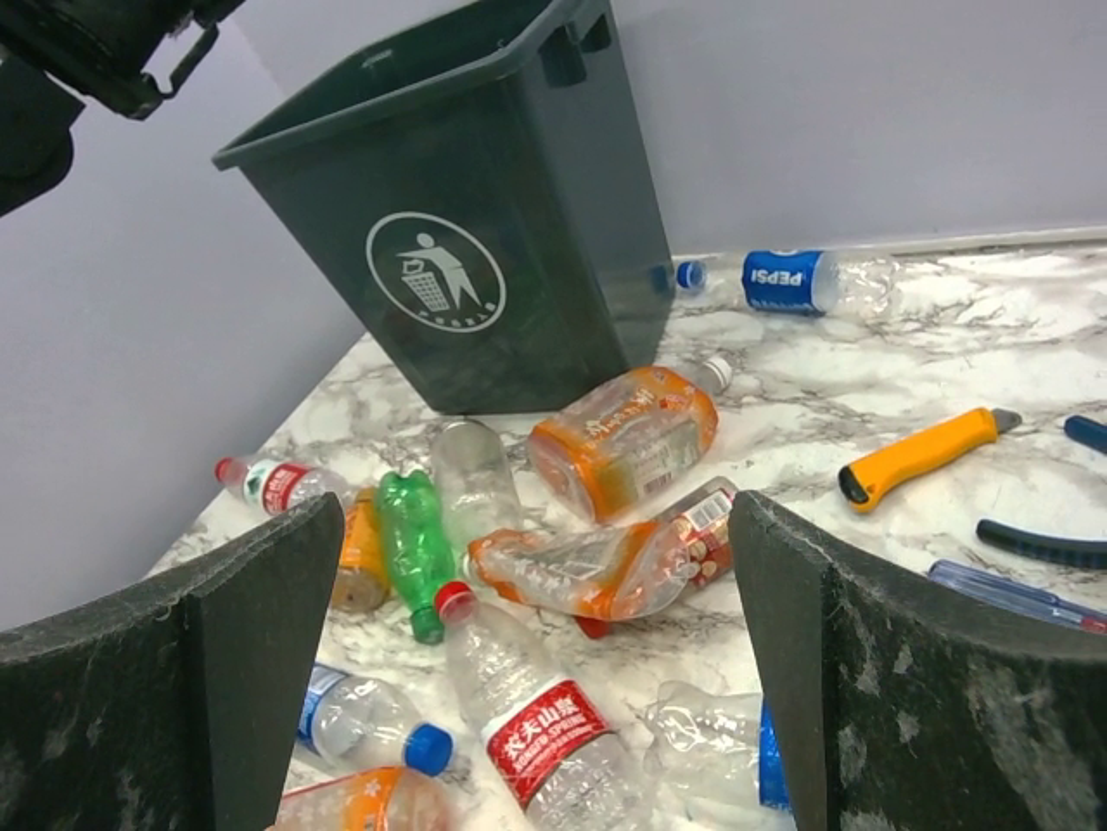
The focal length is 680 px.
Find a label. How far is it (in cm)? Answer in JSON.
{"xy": [531, 740], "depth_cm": 40.7}
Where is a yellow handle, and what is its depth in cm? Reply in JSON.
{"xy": [943, 442], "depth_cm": 48.8}
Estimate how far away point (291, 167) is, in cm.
54.8
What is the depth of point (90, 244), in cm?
75.6
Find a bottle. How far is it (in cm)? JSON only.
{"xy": [575, 779], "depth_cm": 38.5}
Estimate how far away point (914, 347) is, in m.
0.588
